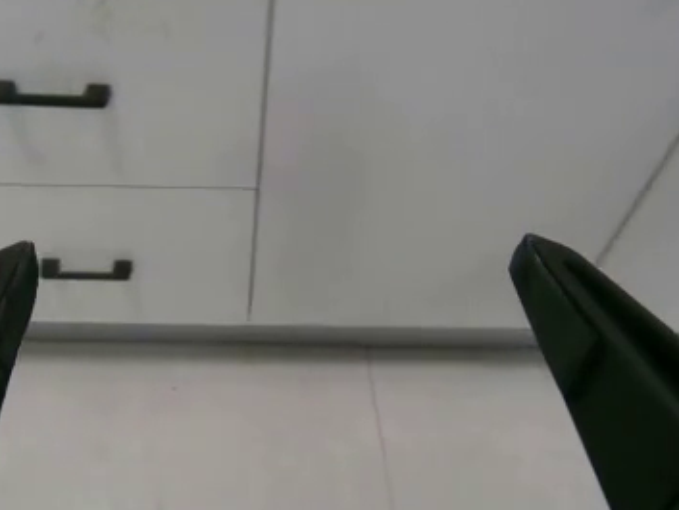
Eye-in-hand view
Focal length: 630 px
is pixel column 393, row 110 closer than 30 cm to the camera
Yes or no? no
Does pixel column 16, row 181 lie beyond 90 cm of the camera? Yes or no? no
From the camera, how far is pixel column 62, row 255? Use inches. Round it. 25 in, roughly.
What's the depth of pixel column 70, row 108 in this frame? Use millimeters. Around 534 mm.
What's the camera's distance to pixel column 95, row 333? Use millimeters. About 809 mm.
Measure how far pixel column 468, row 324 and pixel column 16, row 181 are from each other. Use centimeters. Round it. ~54 cm
